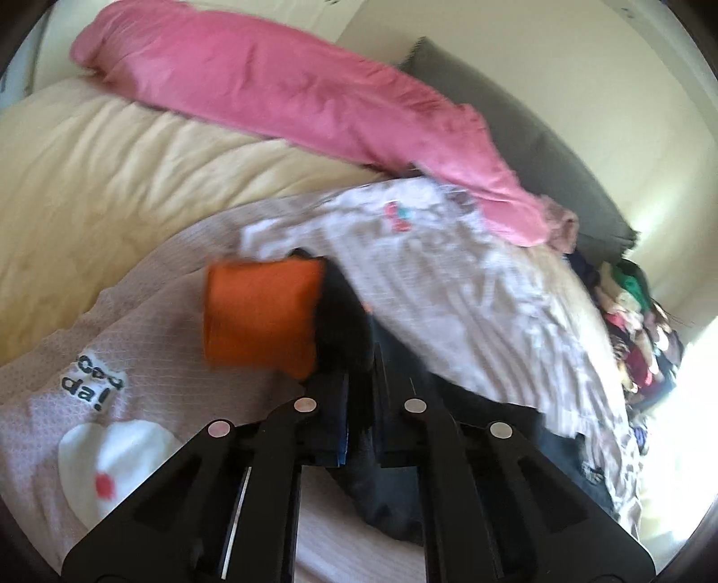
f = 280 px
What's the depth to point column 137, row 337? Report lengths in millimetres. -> 120
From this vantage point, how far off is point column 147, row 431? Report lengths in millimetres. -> 95
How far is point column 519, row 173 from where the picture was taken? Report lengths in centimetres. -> 150.5
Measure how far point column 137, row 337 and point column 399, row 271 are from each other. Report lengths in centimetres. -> 25.2
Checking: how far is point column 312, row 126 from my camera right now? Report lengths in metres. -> 0.427
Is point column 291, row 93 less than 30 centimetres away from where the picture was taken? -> No.
